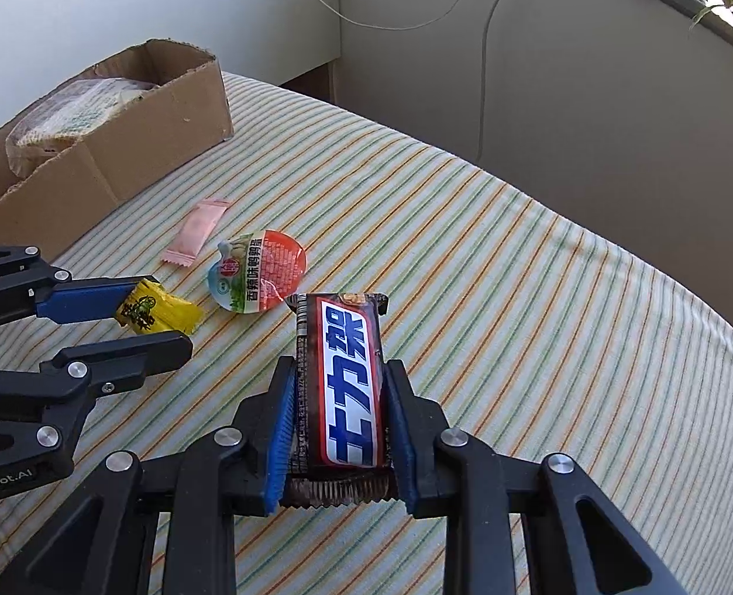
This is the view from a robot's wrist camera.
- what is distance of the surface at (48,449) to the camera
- The surface at (48,449) sits about 6.1 cm away.
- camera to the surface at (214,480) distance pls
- Looks like 6.3 cm.
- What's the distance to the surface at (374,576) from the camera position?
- 10.3 cm or so.
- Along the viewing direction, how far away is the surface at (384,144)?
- About 22.0 cm.
